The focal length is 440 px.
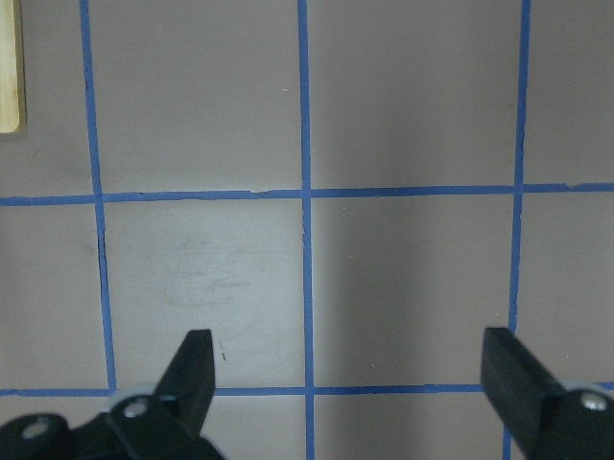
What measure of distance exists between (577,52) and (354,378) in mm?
447

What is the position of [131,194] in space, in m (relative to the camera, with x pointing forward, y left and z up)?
(0.503, 0.201, 0.043)

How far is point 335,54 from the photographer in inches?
19.23

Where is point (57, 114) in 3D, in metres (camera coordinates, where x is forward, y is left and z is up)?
(0.494, 0.281, 0.131)

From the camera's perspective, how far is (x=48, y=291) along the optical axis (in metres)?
0.513

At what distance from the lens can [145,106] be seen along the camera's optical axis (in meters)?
0.494

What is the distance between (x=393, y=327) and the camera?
515 mm

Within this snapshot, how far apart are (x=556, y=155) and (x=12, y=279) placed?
25.22 inches

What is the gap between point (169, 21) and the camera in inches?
19.09

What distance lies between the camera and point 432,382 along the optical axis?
1.705 ft

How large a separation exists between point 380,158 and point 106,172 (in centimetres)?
30.8

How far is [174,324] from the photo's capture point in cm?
51.6

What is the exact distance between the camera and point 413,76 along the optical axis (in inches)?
19.31

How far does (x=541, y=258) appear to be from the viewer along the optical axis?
512mm

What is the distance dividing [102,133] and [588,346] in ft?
1.996

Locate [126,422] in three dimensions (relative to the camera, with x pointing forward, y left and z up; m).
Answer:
(0.094, 0.039, -0.041)

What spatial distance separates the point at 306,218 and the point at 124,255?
213mm

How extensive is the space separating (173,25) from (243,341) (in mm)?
362
